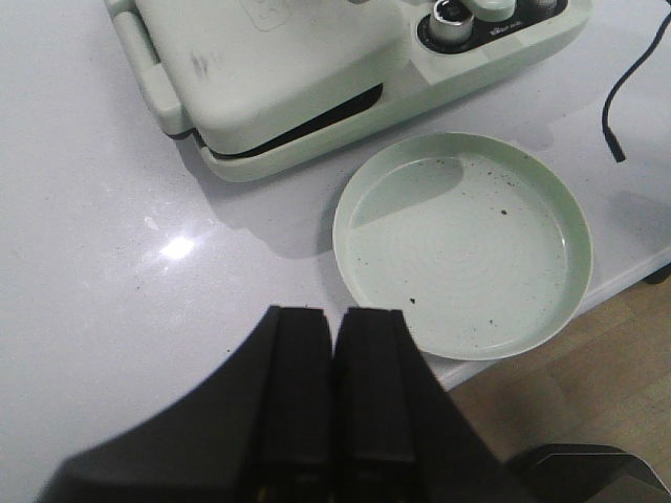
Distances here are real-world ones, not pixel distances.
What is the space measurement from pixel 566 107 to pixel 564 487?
0.749 m

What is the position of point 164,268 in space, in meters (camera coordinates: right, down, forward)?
(-0.130, 0.031, 0.389)

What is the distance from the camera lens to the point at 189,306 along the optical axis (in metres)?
0.375

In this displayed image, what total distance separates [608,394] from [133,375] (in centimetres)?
103.6

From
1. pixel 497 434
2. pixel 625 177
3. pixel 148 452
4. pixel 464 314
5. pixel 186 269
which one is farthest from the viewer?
pixel 497 434

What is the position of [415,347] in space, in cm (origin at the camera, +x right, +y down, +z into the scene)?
(1.5, 2.3, 9.9)

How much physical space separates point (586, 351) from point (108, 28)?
3.545ft

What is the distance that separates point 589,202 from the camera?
0.404 m

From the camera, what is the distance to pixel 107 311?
374 millimetres

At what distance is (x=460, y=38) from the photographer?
0.397 metres

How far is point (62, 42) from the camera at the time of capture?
507 millimetres

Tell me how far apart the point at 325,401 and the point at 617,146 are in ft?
1.406

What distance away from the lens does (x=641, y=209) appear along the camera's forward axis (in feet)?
1.311

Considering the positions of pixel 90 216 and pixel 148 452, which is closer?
pixel 148 452

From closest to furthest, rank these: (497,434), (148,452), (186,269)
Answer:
(148,452), (186,269), (497,434)

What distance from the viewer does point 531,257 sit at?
37.9cm

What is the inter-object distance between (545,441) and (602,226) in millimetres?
798

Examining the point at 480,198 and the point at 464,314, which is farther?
the point at 480,198

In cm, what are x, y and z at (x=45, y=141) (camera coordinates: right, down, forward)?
(-25.1, -7.5, 44.8)

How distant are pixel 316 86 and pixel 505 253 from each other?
0.183 meters

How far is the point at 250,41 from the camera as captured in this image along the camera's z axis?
35.2 cm

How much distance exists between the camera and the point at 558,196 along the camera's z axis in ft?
1.287

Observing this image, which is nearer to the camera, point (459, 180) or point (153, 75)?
point (153, 75)
